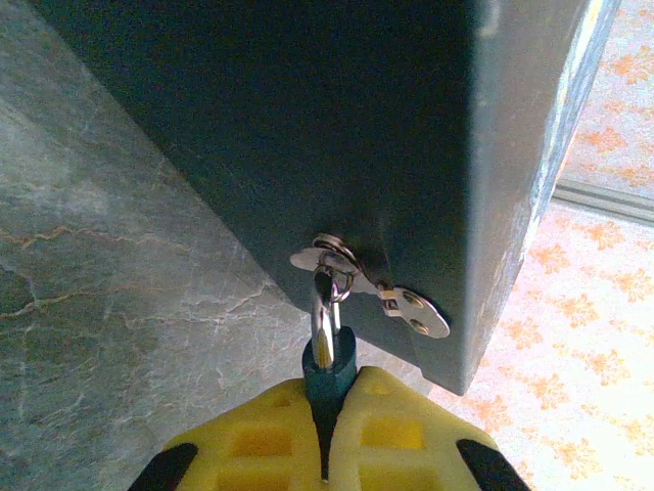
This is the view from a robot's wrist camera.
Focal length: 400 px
lateral correction for the metal hasp at (414,310): Right by 2 cm
fingertip offset to the box at (308,123): Left by 0 cm, up by 6 cm and back by 1 cm
end effector tip to the padlock at (329,371) distance: 2 cm
